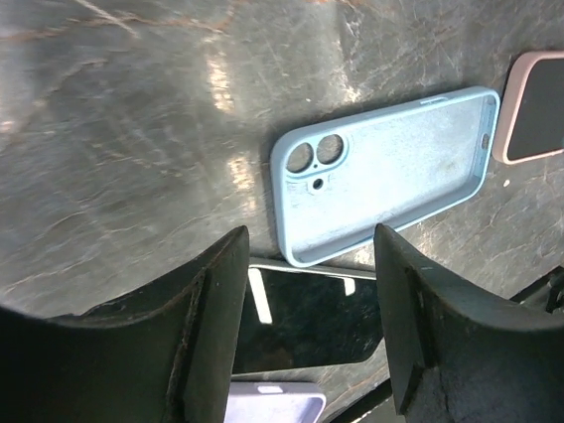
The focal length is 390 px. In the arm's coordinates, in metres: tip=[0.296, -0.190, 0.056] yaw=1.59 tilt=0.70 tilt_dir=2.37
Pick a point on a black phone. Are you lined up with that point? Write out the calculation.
Black phone: pixel (315, 316)
Going straight down, the gripper lands at: (260, 190)
Offset right in the image: about 0.027 m
Offset up in the image: about -0.088 m
Image right, in the arm's axes = (cos(yaw), sin(yaw)) = (cos(1.59), sin(1.59)) = (-0.019, 1.000)
Image up, in the arm's axes = (-sin(yaw), cos(yaw)) = (-1.000, -0.019)
Move = offset right * image right + offset up * image up = 0.027 * (-0.019, 1.000) + (-0.088) * (-1.000, -0.019) = (0.087, 0.029) m
Target = tip + move = (0.296, -0.190) + (0.087, 0.029) = (0.383, -0.161) m
Distance to move = sqrt(0.087^2 + 0.029^2) = 0.092 m
Lined up (within 0.02 m)? 0.092 >= 0.02, so no
